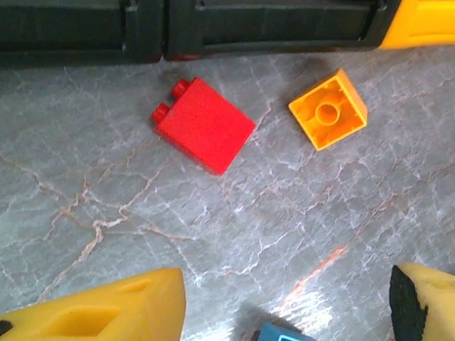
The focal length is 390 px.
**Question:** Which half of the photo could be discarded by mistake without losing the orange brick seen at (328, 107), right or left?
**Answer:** left

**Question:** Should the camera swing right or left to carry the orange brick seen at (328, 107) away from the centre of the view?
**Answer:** left

